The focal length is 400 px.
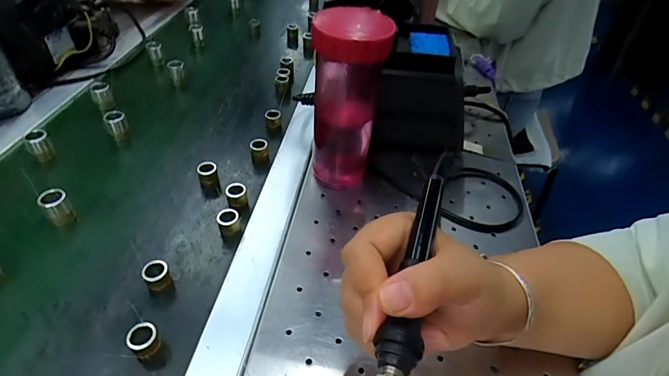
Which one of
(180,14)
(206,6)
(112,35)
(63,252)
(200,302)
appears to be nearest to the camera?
(200,302)

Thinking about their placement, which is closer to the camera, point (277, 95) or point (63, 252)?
point (63, 252)

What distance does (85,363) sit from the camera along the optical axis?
0.30 metres

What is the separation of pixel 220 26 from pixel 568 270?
875mm

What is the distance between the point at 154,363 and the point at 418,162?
34.4 centimetres

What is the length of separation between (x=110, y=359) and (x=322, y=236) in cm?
19.6

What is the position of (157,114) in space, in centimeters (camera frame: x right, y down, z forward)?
(-25.0, -10.4, 56.6)

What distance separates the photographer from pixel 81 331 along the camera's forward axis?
0.32m

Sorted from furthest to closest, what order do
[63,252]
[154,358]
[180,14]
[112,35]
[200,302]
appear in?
[180,14]
[112,35]
[63,252]
[200,302]
[154,358]

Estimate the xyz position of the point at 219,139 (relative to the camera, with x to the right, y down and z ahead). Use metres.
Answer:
(-0.147, -0.062, 0.511)

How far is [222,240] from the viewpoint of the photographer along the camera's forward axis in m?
0.38

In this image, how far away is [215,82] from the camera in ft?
2.13

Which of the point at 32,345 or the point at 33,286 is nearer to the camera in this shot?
the point at 32,345

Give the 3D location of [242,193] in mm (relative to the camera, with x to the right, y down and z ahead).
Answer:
(-93, 5, 403)

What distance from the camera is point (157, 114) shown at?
564 mm

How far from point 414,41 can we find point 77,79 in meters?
0.50

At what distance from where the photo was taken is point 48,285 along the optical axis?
0.35m

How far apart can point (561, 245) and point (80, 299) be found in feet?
1.30

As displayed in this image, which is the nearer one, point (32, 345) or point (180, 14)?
point (32, 345)

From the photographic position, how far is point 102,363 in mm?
297

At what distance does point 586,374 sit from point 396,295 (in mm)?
224

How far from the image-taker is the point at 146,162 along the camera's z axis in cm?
47.5

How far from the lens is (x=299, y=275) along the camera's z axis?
0.35m
